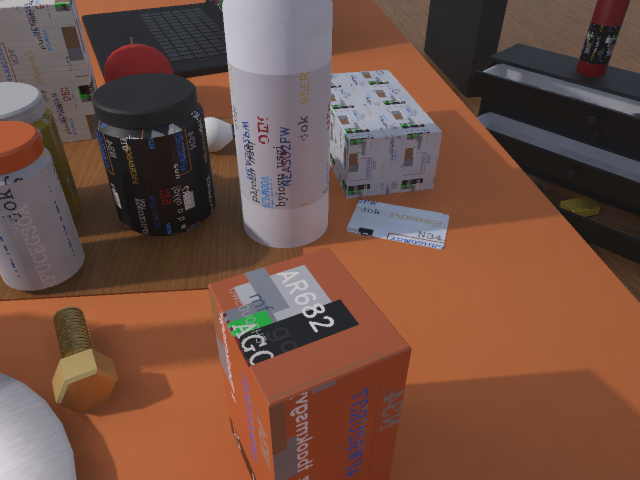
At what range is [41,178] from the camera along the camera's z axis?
1.192 feet

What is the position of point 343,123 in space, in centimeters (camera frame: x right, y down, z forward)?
(2.2, -11.0, 50.2)

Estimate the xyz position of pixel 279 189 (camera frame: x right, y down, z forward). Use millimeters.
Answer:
(-32, -39, 416)

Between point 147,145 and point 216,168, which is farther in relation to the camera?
point 216,168

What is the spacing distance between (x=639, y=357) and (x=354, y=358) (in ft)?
0.85

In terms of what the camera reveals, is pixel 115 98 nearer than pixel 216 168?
Yes

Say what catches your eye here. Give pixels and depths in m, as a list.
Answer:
- bolt (80, 364): 0.316 m

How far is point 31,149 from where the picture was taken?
353mm

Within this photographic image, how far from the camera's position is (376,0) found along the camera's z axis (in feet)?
13.68

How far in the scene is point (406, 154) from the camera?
0.50 m

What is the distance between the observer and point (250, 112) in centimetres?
38.2

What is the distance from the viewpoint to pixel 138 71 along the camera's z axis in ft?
2.03

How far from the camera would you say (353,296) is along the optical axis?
238mm

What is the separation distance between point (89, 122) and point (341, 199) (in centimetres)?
30.2

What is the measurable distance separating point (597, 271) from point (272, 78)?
301 mm

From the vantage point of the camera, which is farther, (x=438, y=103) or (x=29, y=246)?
(x=438, y=103)

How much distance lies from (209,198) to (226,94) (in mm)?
290

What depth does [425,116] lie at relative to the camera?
0.52m
